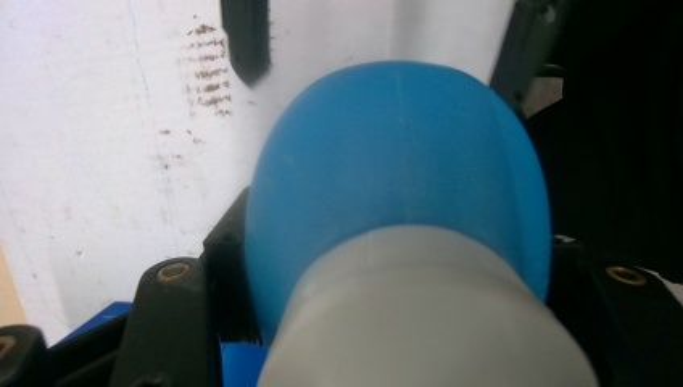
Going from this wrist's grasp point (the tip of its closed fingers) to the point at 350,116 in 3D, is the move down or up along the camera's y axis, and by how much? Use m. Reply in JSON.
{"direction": "up", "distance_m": 0.026}

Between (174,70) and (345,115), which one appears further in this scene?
(174,70)

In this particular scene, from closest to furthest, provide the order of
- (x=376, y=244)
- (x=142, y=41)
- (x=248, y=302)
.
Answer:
(x=376, y=244)
(x=248, y=302)
(x=142, y=41)

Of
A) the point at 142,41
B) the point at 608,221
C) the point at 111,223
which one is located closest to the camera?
the point at 142,41

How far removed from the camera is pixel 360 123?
82 millimetres

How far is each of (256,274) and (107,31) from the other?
31.1 centimetres

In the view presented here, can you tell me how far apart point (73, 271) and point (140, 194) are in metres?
0.132

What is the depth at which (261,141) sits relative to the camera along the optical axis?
30.2 centimetres

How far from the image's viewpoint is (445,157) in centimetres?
7.8

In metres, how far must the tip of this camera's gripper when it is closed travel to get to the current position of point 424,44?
0.200

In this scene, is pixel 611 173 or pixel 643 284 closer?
pixel 643 284

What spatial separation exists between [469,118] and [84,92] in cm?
35.2

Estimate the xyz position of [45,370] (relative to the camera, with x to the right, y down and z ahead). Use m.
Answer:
(-0.058, 0.034, 0.068)

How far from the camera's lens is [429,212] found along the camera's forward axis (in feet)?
0.246

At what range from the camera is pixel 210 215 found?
32.9cm

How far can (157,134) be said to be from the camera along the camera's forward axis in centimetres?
31.2

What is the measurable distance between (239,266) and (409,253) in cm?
5.1

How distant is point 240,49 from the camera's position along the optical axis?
5.40 inches

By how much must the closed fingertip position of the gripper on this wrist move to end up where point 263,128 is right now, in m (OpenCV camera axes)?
(-0.077, -0.063, 0.185)

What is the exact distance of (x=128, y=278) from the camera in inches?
14.33

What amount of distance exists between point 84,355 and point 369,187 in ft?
0.234

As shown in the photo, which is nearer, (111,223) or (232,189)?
(232,189)

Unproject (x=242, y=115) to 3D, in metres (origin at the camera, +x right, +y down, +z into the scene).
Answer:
(-0.085, -0.067, 0.297)

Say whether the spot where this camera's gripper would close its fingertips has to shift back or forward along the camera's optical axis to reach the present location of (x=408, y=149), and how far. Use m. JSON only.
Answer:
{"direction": "back", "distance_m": 0.035}

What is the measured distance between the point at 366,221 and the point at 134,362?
0.162 feet

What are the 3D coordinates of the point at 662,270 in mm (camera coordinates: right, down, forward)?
(371, 88, 401)

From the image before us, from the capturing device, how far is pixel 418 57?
10.52 inches
